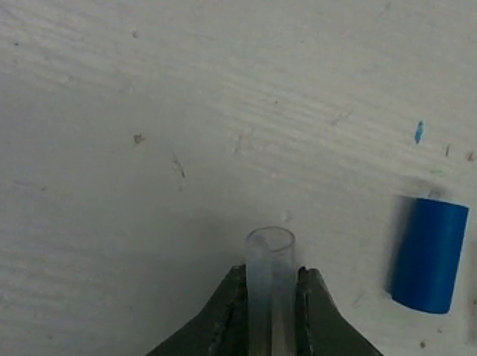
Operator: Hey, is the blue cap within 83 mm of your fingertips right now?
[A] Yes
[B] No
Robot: [A]
